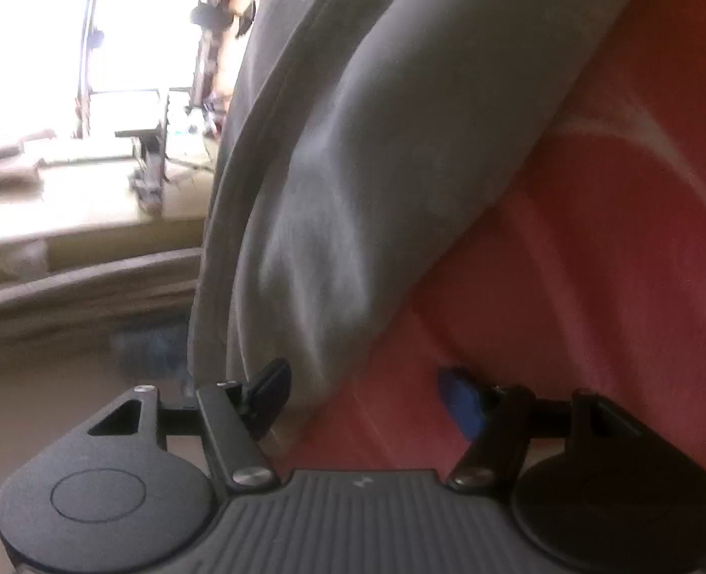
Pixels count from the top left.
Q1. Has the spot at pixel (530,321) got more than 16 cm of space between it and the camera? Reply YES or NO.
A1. NO.

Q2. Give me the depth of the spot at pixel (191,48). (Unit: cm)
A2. 216.5 cm.

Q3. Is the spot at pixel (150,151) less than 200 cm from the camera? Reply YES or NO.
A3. YES.

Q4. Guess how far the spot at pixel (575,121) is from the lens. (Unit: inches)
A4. 2.9 in.

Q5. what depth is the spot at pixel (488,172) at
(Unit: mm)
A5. 92 mm.

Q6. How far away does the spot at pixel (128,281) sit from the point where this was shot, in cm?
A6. 135.6 cm.

